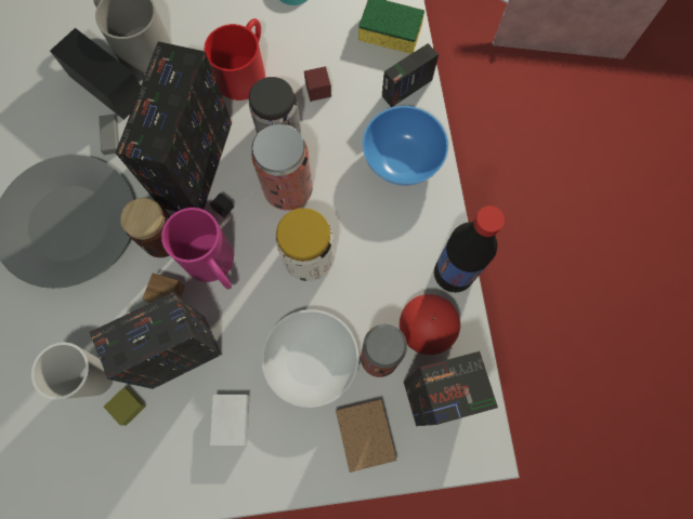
In camera coordinates, the bowl at (405, 145) has a depth of 92.5 cm.
The scene depth at the point at (81, 366) is 82.1 cm.
The camera's distance to the cup at (68, 373) comes out to 79.9 cm.
The point at (437, 159) sits 89.3 cm from the camera.
The box at (177, 129) and the bowl at (405, 145) sit about 35.7 cm from each other.
A straight line from the jar at (305, 243) to the cup at (68, 373) would be 36.6 cm long.
From where the picture was taken, the box at (177, 129) is about 73.0 cm away.
